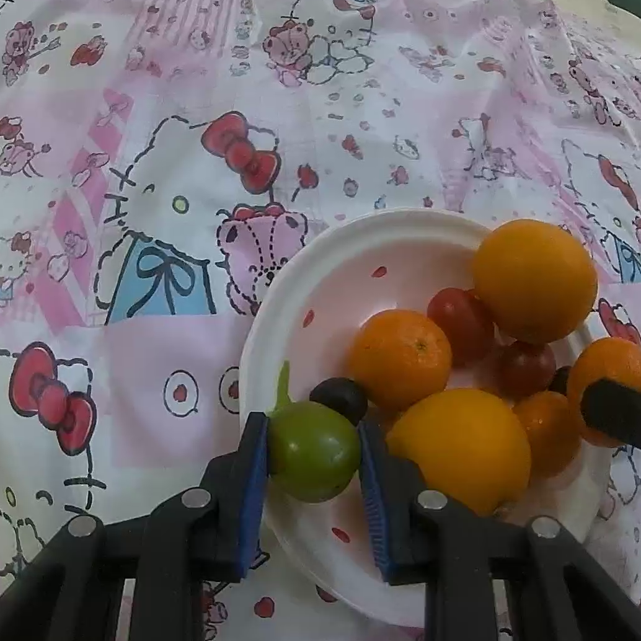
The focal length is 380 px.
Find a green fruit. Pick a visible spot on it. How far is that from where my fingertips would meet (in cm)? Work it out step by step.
Where the fingertips would meet: at (311, 430), depth ≈ 13.1 cm
Green fruit: at (313, 459), depth ≈ 10.7 cm
Forward = object depth - fingertip depth = 10.7 - 13.1 = -2.4 cm
Right of the fingertips ≈ 0.1 cm
Down from the fingertips ≈ 0.3 cm
Distance = √(forward² + right² + down²) = √((-2.4)² + 0.1² + 0.3²) = 2.4 cm
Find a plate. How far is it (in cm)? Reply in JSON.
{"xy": [285, 316], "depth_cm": 15.6}
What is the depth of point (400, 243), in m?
0.184
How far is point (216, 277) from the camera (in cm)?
16.5
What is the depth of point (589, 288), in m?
0.142
